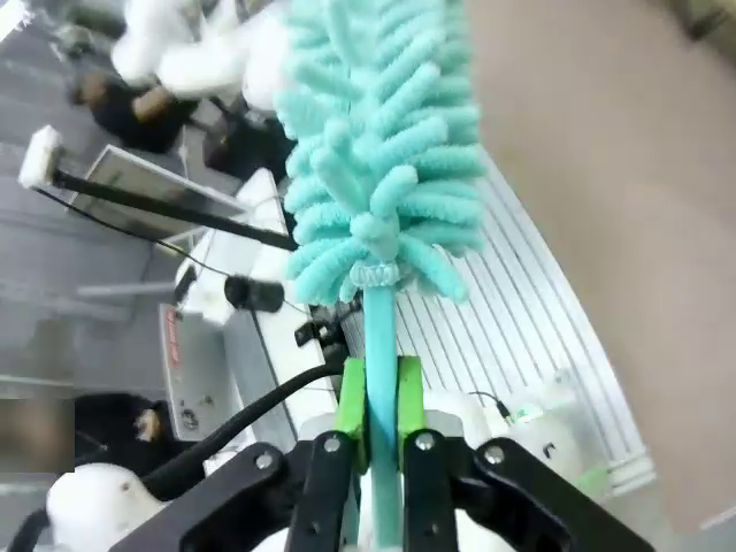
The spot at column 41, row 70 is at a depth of 279 cm.
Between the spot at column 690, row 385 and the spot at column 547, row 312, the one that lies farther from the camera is the spot at column 547, row 312.
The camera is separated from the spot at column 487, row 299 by 73 cm.
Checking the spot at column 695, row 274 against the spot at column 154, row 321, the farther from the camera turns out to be the spot at column 154, row 321.
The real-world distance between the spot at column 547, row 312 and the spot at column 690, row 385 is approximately 29 cm.
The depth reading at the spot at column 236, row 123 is 202 cm.
